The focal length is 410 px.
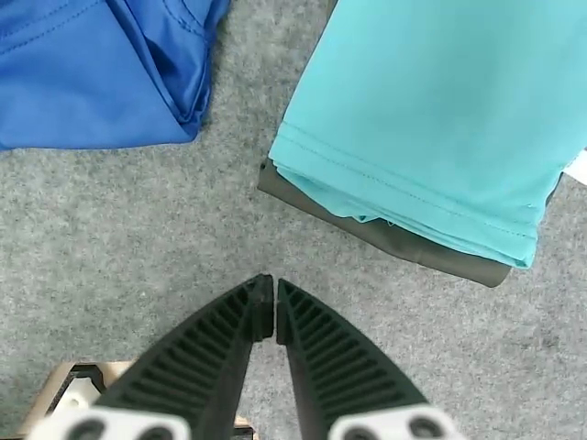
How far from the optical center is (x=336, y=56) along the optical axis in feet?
0.625

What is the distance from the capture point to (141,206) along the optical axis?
24.2 cm

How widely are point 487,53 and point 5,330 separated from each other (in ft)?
0.996

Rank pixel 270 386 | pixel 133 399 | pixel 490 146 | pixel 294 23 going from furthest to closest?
pixel 270 386
pixel 294 23
pixel 490 146
pixel 133 399

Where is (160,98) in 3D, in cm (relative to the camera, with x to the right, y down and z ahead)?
(-7.1, -6.1, 20.8)

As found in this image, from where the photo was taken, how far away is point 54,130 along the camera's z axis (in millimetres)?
206

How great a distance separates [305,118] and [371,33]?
4.8 cm

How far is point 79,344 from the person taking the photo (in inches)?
10.00

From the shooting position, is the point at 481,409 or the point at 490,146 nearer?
the point at 490,146

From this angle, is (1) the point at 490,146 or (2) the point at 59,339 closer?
(1) the point at 490,146

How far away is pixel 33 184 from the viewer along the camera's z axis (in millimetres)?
232

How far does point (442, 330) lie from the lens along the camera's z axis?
0.288 meters

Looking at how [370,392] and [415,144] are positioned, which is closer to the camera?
[370,392]

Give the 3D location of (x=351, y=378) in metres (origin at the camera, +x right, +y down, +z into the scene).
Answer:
(0.011, 0.035, 0.091)

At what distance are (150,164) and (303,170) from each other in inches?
3.76

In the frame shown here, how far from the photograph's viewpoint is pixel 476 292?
0.934ft

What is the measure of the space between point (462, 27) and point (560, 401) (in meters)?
0.285

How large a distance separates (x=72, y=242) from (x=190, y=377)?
0.189 meters

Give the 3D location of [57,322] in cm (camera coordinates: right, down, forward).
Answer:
(-14.7, 6.1, 25.0)

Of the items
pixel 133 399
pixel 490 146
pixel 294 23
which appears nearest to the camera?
pixel 133 399

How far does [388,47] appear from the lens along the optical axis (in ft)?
0.622

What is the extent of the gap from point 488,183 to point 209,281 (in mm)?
168

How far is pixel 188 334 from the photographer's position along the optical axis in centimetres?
10.5
